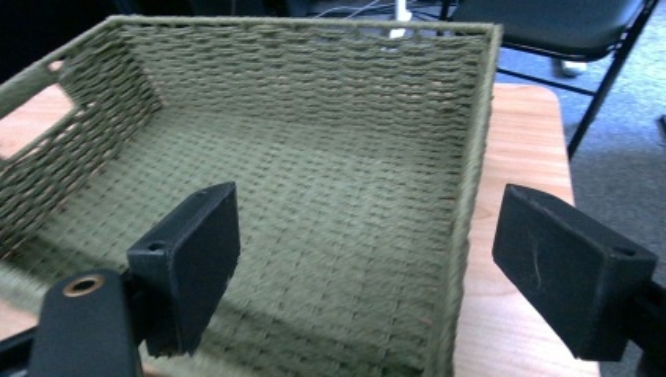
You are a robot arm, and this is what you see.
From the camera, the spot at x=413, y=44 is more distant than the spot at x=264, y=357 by 4.3 centimeters.
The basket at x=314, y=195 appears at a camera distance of 31.1 centimeters.
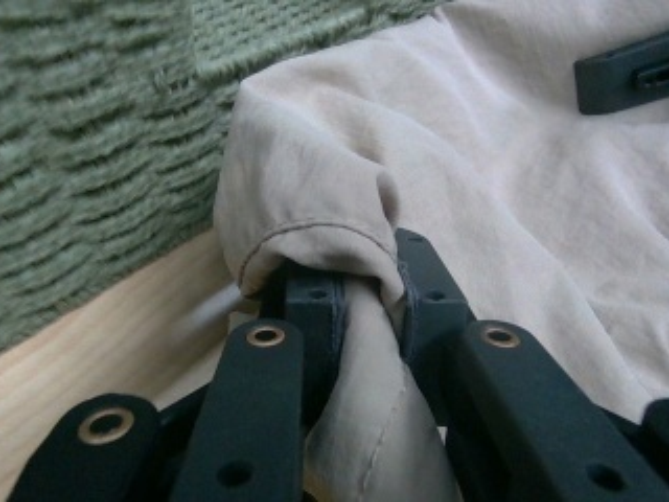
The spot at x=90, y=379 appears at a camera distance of 14.4 centimeters.
